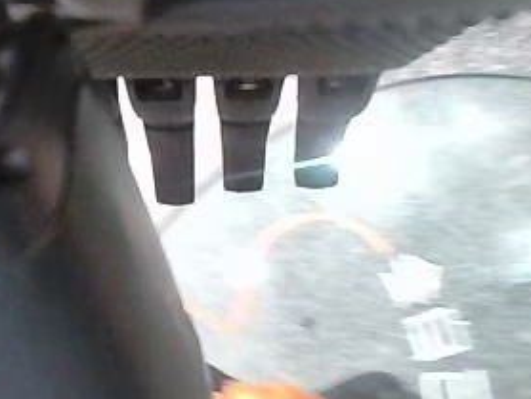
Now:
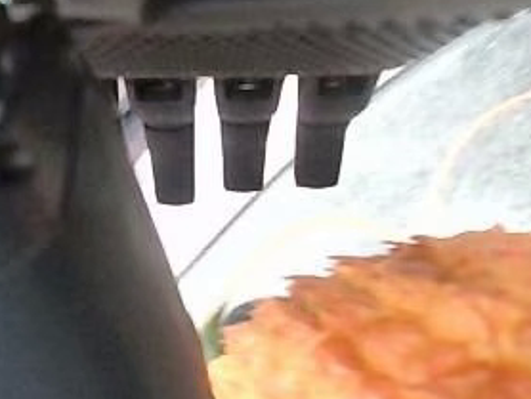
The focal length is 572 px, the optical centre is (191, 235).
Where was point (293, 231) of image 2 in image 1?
hidden
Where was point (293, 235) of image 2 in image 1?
hidden
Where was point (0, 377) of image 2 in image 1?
on the gripper
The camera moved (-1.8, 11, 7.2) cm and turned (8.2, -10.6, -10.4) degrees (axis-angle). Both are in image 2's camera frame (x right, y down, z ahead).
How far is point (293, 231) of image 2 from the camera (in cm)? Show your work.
Match in image 1: hidden, so can't triangulate
Estimated depth ~ 29.6 cm
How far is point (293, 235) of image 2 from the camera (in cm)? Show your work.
Match in image 1: hidden, so can't triangulate
Estimated depth ~ 29.5 cm
